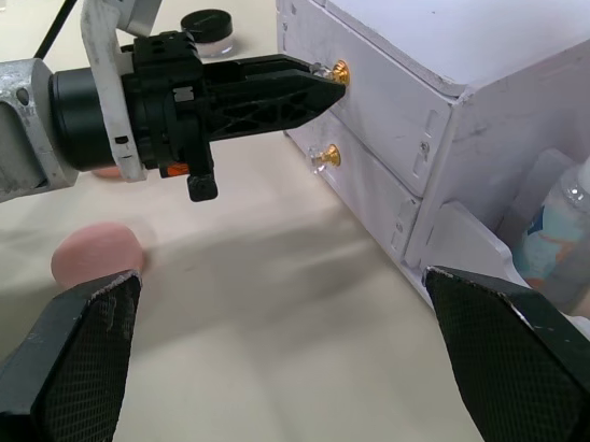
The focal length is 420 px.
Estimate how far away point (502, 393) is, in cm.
7.4
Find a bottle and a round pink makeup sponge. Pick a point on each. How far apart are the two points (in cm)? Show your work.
Bottle: pixel (552, 252), depth ≈ 16.8 cm
Round pink makeup sponge: pixel (100, 250), depth ≈ 25.8 cm
Offset in the image plane ≈ 21.2 cm
Depth offset = 25.8 − 16.8 = 9.0 cm
Total distance = √(offset in the image plane² + depth offset²) = √(21.2² + 9.0²) = 23.0 cm
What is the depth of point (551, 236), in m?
0.166
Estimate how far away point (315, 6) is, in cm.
22.1
